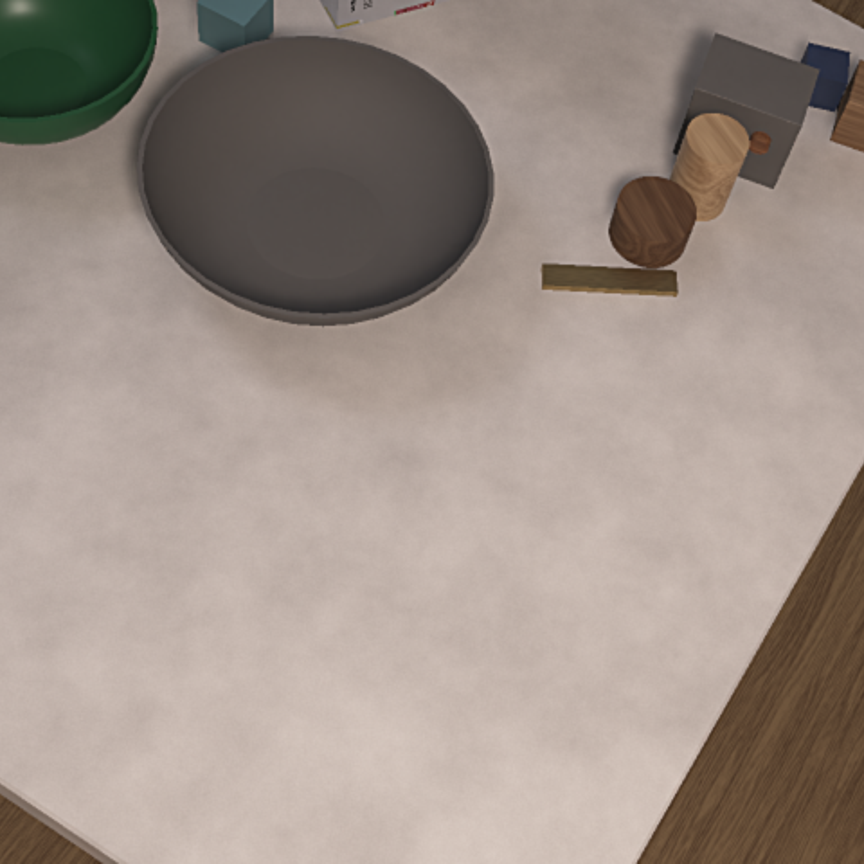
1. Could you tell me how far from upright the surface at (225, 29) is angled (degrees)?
1 deg
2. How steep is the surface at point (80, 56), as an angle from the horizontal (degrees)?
9 deg
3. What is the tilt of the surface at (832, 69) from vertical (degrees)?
89 deg
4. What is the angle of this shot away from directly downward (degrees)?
29 deg
